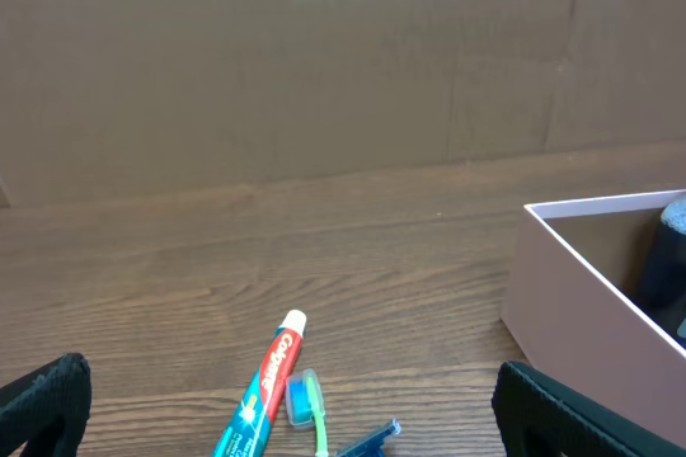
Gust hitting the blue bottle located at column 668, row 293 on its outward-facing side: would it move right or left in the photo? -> Left
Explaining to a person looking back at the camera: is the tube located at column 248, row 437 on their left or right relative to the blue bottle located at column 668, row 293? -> Right
